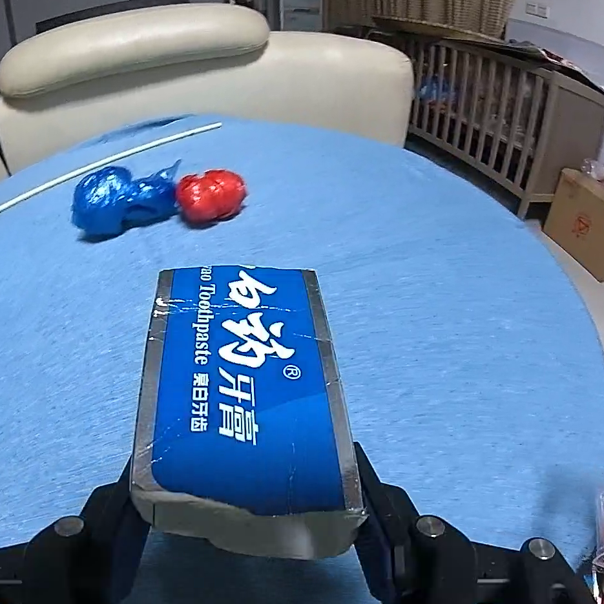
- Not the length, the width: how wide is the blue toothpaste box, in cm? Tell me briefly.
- Around 5.4 cm across.
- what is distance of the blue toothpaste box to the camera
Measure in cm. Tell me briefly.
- Roughly 9.3 cm.
